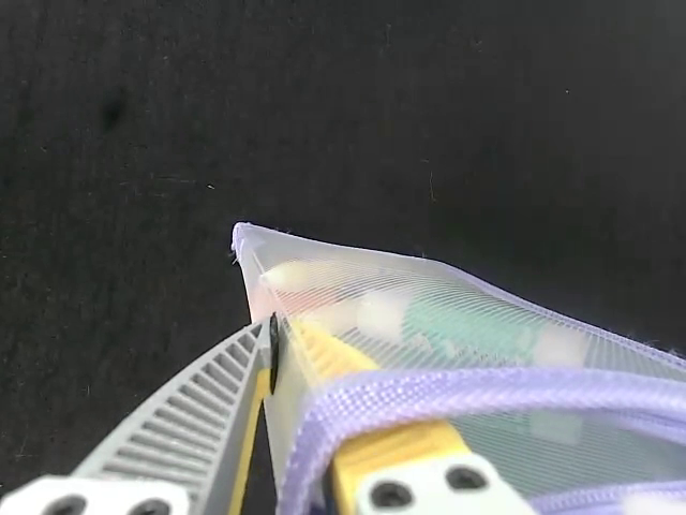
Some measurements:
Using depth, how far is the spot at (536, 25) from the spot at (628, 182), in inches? That's roughly 4.8 inches.
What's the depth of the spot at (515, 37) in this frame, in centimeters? Maybe 30.9 centimeters.
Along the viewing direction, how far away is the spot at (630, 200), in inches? About 12.9 inches.
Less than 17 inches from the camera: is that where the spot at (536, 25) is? Yes
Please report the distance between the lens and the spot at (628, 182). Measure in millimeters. I'd say 328 millimeters.
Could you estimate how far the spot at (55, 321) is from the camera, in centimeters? That's 25.0 centimeters.
